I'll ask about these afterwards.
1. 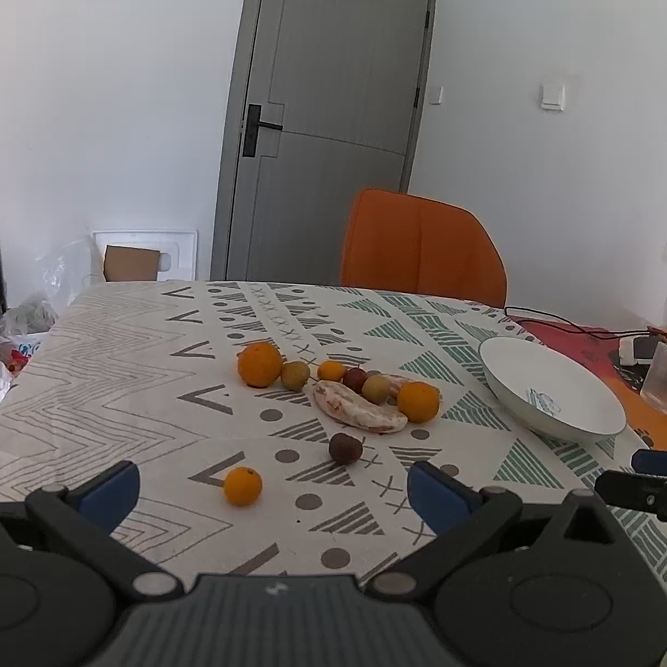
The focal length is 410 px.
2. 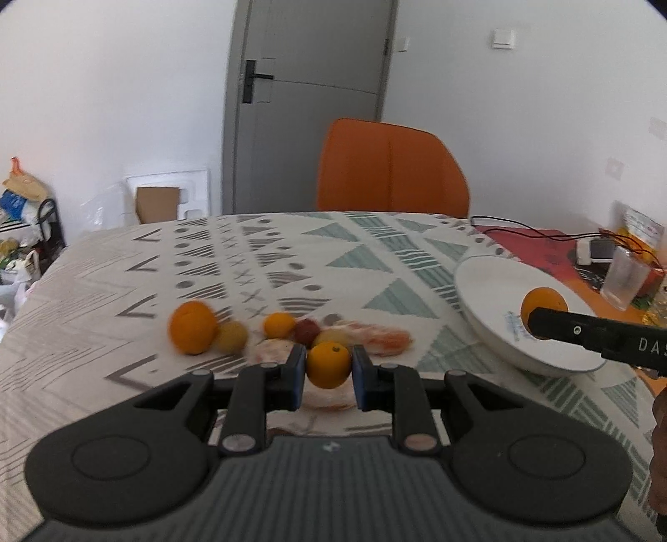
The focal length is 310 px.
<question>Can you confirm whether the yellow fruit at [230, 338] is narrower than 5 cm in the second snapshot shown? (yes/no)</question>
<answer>Yes.</answer>
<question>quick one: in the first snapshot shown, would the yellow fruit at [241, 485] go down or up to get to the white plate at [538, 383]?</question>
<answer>Up.</answer>
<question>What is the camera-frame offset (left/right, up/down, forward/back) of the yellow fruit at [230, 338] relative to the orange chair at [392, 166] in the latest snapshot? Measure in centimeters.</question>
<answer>24.3 cm to the left, 35.5 cm down and 58.6 cm back.</answer>
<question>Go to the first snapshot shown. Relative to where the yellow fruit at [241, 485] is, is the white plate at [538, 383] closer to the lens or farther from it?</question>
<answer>Farther.</answer>
